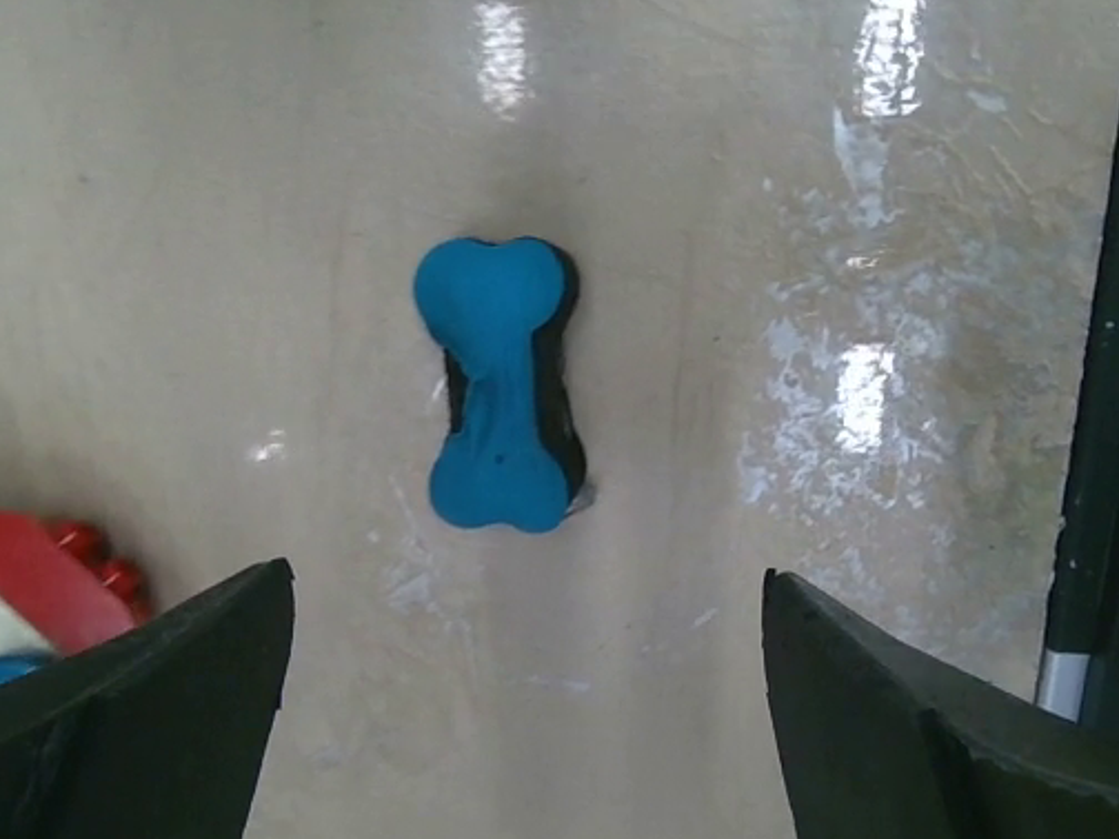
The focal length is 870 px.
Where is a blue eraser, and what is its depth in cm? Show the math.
Position in the image: (494, 300)
Edge pixels: (495, 245), (505, 523)
Span in pixels = √((505 - 495)² + (523 - 245)²) = 278 px
Real span ≈ 6.8 cm
Depth = focal length × real span / span in pixels = 870 × 6.8 / 278 = 21.3 cm
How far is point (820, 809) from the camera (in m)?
0.116
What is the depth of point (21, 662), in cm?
22.1
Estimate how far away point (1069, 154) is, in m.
0.196
